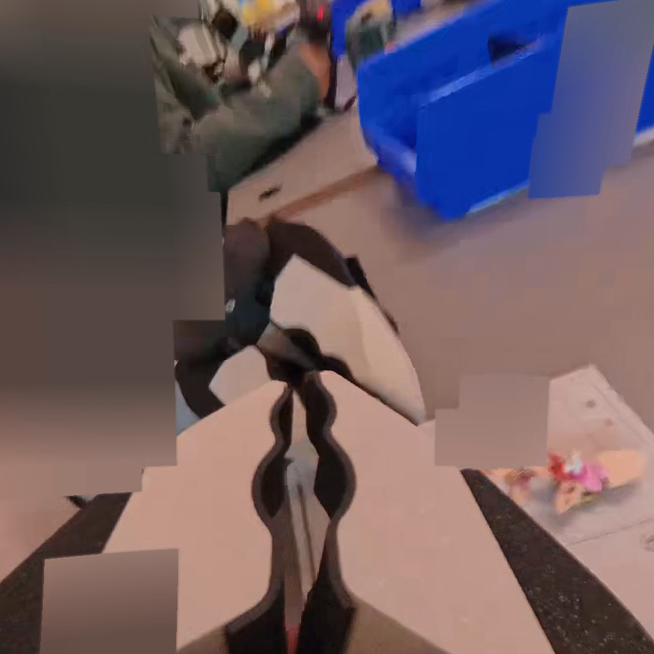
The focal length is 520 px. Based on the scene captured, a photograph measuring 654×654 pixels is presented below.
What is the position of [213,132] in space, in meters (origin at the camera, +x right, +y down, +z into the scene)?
(-0.165, -0.264, 0.798)

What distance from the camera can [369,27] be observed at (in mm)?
970

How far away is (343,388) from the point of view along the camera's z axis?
12.0cm

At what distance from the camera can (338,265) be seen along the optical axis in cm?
20.5

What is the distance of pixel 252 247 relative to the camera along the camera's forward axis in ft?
0.779

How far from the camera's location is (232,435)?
0.331 feet

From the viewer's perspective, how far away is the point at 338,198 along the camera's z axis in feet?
2.117

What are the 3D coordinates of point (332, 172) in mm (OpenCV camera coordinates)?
(3, -182, 695)

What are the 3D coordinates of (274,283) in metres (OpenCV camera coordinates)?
(-0.023, -0.016, 0.228)

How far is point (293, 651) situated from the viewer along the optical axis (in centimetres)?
20.4

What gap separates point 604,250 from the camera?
14.55 inches

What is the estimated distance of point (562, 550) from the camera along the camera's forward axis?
75mm
